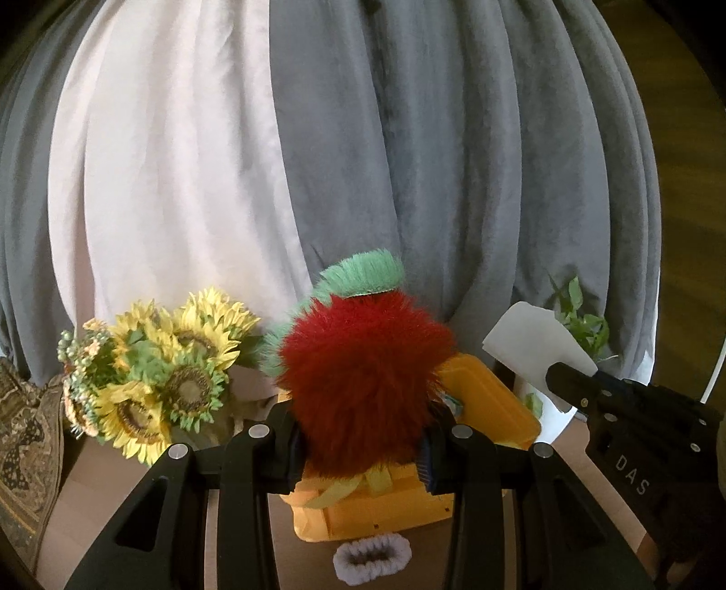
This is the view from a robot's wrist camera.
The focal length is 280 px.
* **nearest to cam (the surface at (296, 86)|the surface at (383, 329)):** surface at (383, 329)
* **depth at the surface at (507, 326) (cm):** 16.3
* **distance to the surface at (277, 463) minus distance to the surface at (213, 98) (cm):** -17.6
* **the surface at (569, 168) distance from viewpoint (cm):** 30.3
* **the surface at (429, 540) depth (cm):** 24.6
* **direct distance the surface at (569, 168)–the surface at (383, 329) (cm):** 44.9
